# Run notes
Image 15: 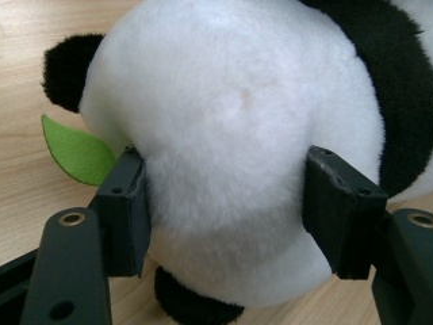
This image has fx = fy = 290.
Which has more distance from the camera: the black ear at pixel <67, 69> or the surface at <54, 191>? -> surface at <54, 191>
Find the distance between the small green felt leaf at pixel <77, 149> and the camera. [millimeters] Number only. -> 119
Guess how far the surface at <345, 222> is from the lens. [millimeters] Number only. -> 70
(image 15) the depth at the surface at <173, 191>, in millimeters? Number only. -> 85
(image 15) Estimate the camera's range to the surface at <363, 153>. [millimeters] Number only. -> 106
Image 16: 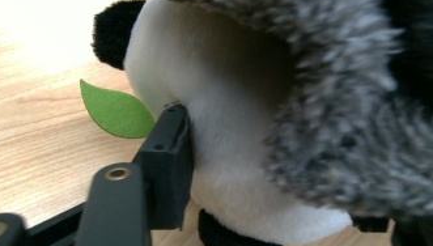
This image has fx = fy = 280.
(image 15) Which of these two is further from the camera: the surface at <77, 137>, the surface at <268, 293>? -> surface at <77, 137>
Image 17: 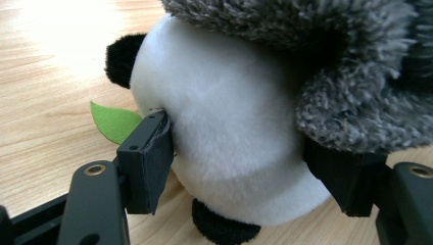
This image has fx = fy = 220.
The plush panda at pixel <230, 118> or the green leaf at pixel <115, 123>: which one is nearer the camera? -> plush panda
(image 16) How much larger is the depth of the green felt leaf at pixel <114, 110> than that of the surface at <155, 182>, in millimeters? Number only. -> 93
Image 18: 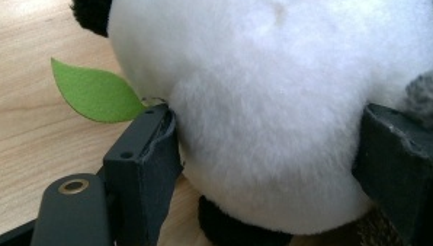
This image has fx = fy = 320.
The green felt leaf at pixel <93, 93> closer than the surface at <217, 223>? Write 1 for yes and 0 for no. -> 0
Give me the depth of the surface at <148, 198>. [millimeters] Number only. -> 75
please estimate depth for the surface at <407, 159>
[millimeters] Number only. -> 68
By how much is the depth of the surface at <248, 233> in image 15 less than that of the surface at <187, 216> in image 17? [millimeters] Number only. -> 59
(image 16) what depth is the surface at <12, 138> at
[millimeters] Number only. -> 149
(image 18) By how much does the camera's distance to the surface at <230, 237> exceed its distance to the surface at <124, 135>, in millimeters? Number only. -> 50
